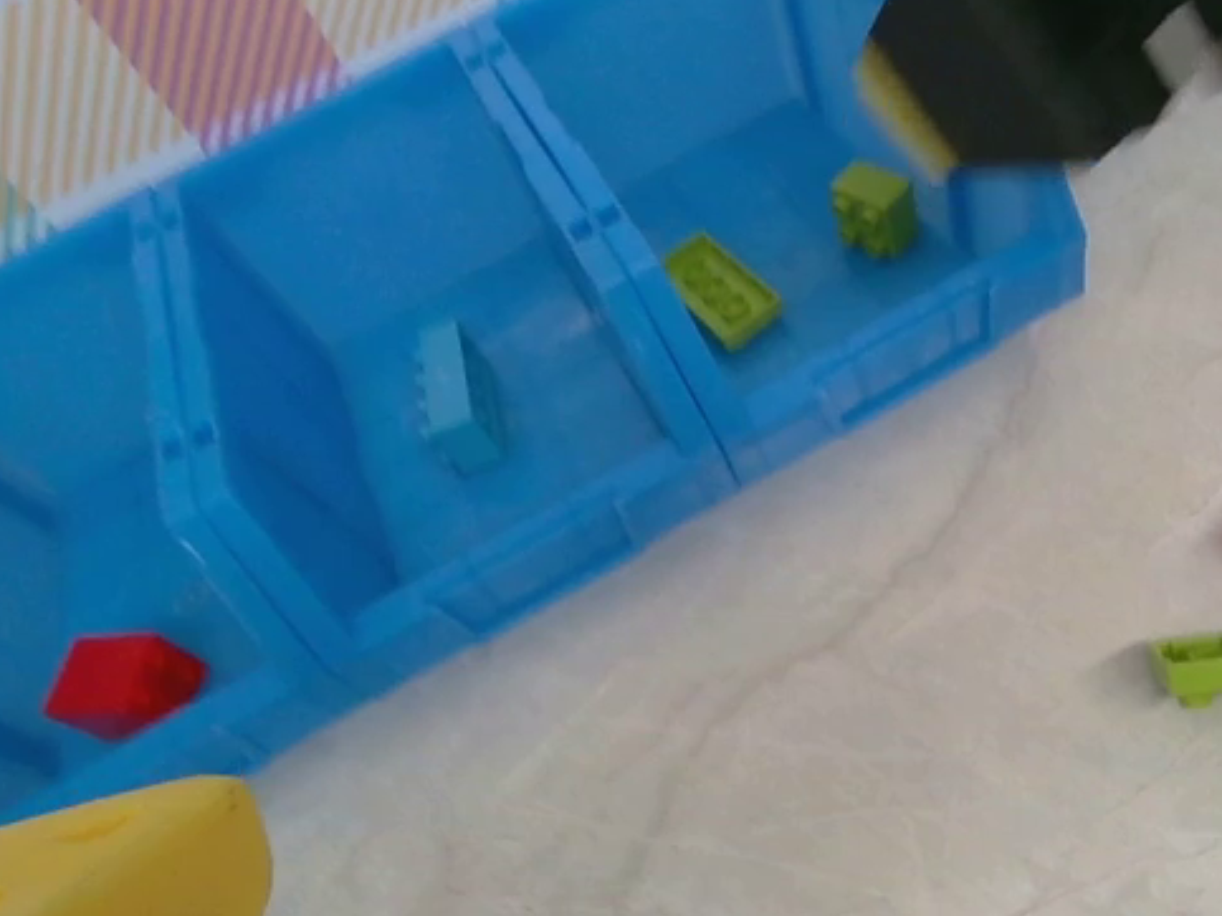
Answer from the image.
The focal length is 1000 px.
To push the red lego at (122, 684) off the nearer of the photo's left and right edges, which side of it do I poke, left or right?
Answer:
right
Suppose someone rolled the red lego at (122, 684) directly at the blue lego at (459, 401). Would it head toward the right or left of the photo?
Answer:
right
